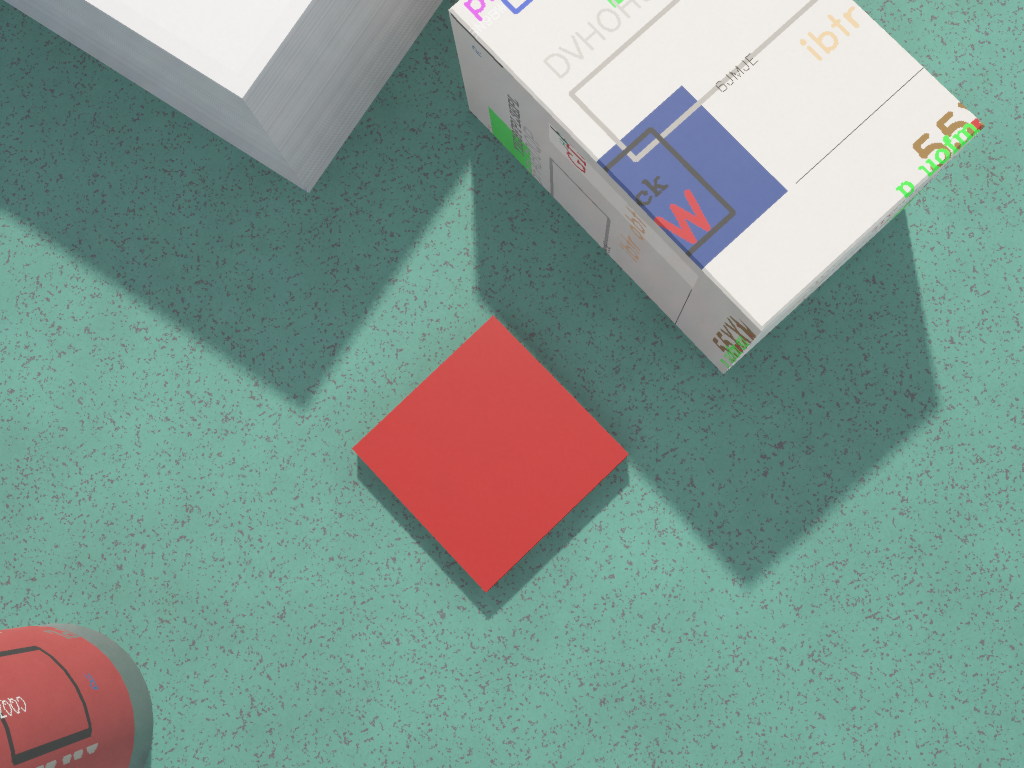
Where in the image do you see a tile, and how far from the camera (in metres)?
[490,453], 0.332 metres

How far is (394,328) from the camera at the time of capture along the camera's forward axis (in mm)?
349

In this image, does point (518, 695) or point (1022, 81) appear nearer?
point (518, 695)

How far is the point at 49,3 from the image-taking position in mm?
325

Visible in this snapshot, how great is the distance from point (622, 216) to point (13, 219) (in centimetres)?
20.1

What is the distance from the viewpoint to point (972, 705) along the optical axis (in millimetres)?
323

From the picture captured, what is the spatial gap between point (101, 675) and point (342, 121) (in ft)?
0.587

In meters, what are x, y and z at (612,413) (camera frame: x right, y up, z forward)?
(0.031, -0.009, 0.341)

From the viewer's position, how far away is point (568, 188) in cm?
32.8

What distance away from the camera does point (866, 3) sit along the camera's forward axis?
0.358 meters

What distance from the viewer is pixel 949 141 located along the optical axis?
28.0 centimetres

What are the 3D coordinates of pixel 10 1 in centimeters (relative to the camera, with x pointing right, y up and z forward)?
(-16.5, 12.6, 36.6)

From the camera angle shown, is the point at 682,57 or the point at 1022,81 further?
the point at 1022,81

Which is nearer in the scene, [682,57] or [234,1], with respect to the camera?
[682,57]

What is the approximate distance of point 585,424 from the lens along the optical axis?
1.091 ft

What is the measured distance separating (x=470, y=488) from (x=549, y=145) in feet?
0.337

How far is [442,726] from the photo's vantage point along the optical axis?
0.330 metres

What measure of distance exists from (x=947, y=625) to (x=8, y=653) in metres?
0.259
